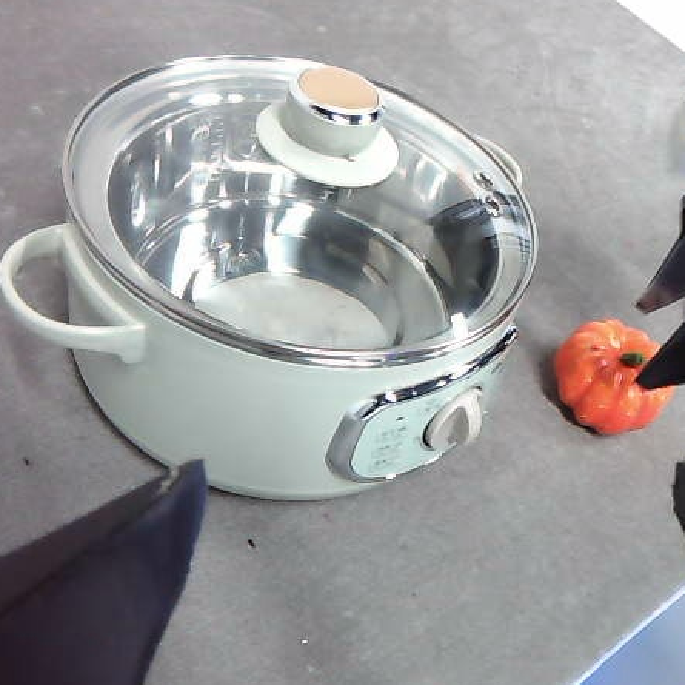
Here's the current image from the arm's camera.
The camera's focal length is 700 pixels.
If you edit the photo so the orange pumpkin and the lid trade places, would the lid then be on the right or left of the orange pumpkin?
Right
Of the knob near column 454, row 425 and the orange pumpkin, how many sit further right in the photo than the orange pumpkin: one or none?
None
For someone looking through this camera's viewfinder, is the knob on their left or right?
Right
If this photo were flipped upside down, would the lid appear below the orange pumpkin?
Yes
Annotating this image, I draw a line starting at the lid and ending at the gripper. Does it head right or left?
Right
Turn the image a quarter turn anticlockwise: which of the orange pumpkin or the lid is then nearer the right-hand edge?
The orange pumpkin
